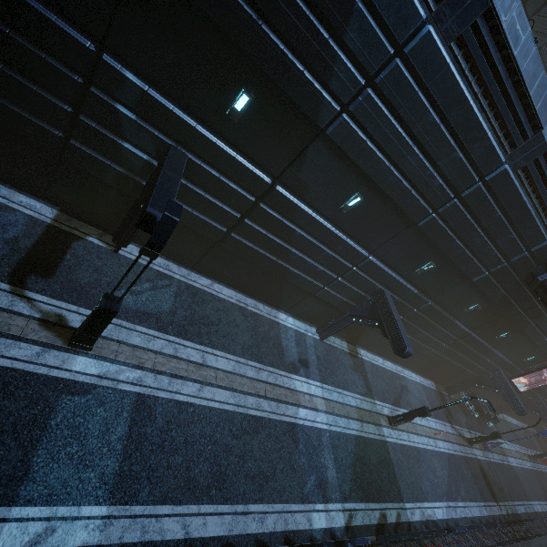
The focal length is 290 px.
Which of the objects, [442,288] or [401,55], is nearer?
[401,55]

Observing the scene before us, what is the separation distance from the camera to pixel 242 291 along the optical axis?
1538cm

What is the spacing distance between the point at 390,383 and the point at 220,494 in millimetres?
15343

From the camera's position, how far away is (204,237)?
488 inches

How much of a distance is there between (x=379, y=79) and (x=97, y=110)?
8.13 metres

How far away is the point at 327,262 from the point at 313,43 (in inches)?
331

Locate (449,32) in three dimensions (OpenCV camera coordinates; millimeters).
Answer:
(4818, -6612, 7858)

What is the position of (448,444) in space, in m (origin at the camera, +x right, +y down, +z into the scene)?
(12.99, 12.71, 21.64)

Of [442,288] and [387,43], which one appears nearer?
[387,43]

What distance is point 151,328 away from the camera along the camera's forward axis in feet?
35.4

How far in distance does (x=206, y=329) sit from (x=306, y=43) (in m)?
10.4

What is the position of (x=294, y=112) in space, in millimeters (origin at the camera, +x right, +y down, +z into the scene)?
(650, -4978, 8939)

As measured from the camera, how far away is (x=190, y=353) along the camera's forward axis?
11.3 meters

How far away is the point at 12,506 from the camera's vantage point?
6.37 m

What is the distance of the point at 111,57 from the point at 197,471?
39.7 feet

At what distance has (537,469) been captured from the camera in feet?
109

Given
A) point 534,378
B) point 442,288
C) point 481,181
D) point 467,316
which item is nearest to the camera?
point 481,181

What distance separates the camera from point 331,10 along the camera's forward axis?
23.2 feet

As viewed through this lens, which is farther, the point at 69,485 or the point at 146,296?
the point at 146,296

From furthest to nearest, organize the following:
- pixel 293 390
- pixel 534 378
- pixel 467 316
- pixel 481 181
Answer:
pixel 534 378, pixel 467 316, pixel 293 390, pixel 481 181

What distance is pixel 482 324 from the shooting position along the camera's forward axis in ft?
63.9

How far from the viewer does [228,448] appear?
1027 cm

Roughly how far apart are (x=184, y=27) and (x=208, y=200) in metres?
4.96
